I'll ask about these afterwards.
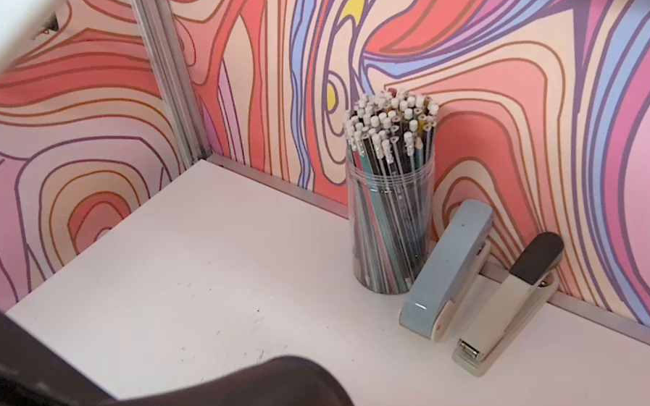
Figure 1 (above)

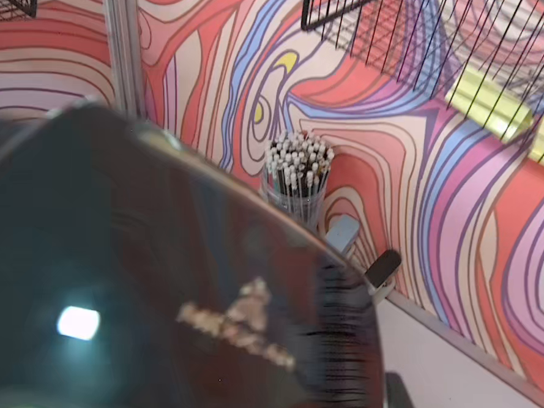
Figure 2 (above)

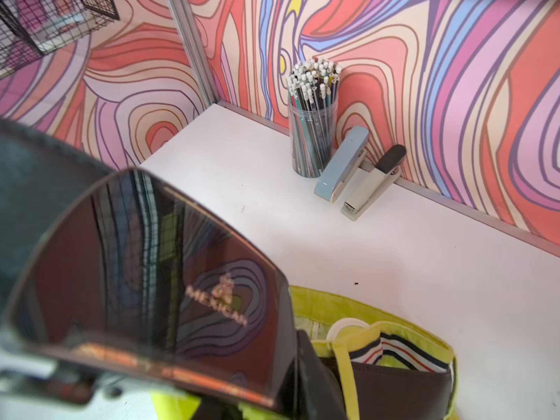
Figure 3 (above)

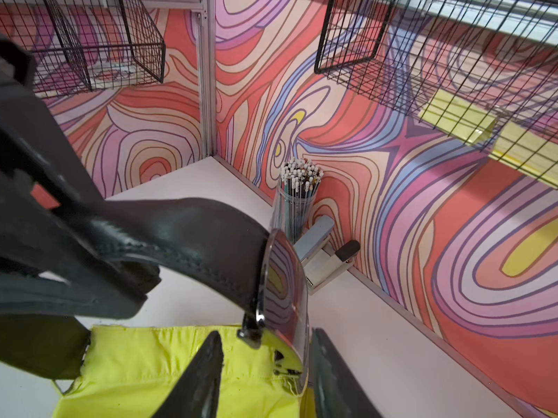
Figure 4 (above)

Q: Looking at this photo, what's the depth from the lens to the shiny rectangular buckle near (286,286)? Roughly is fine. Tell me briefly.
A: Estimated at 10cm.
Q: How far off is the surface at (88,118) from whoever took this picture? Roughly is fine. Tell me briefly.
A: About 50cm from the camera.
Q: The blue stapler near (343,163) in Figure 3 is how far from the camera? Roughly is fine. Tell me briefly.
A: The blue stapler near (343,163) in Figure 3 sits about 44cm away.
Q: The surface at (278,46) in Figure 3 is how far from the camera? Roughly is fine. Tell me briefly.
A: About 48cm from the camera.
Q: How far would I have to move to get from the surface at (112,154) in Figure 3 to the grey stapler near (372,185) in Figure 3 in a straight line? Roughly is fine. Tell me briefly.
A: Around 60cm, point to point.
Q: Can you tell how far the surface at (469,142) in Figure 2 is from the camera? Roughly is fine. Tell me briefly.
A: Maybe 46cm.
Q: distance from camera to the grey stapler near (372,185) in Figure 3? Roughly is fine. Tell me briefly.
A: Roughly 43cm.
